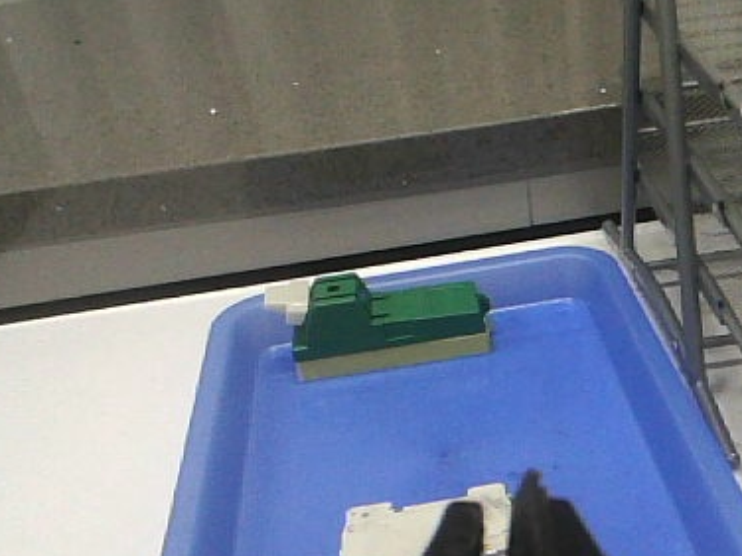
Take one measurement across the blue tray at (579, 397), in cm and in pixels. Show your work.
Actual span ≈ 25.7 cm
Edge pixels: (171, 522), (701, 418)
Span in the image = √((701 − 171)² + (522 − 418)²) = 540 px
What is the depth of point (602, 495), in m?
0.477
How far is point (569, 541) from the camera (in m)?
0.105
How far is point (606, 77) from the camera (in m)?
0.725
